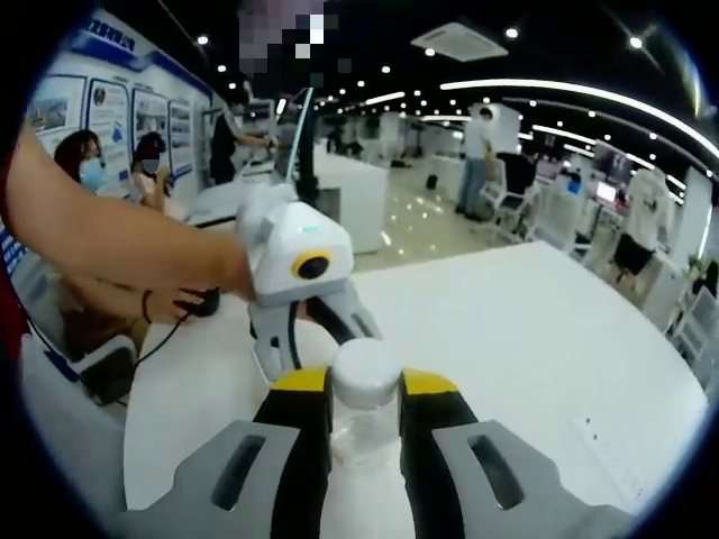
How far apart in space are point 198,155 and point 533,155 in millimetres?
5254

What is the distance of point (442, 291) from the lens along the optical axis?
443 millimetres

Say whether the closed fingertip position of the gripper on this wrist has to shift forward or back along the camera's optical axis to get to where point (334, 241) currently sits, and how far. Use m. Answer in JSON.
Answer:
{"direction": "forward", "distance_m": 0.020}

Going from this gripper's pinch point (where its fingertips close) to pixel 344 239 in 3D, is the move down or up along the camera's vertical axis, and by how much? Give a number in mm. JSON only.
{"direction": "up", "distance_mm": 72}

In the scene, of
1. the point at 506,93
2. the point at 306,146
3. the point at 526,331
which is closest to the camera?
the point at 526,331

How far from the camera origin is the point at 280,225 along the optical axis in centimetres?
14.0

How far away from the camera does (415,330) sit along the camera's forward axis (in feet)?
1.157

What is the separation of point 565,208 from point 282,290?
227.4 centimetres

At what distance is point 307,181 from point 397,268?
0.346 metres

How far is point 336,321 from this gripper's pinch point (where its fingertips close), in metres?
0.069

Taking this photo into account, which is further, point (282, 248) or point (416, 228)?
point (416, 228)

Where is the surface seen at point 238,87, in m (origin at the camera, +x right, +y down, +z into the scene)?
(-2.430, -3.455, 3.166)

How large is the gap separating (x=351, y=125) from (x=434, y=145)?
6.267ft

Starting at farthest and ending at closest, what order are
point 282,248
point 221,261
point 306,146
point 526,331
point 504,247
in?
point 504,247 → point 306,146 → point 526,331 → point 221,261 → point 282,248

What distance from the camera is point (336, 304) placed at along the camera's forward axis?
192mm

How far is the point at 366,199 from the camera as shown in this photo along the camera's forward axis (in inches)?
73.40

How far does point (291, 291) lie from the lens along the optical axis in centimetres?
16.3

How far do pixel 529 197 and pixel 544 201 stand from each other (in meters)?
0.434

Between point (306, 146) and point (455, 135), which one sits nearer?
point (306, 146)

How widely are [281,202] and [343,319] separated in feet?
0.333

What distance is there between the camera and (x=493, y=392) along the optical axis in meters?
0.247

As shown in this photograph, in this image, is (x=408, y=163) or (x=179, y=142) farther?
(x=408, y=163)

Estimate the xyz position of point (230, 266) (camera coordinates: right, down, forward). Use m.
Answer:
(-0.135, 0.002, 0.215)

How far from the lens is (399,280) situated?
47.4 cm

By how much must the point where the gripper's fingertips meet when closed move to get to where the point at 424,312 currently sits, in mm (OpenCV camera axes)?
(90, 25, 262)

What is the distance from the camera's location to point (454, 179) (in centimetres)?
383.5

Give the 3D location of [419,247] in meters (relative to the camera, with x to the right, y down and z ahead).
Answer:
(0.562, -0.178, 2.372)
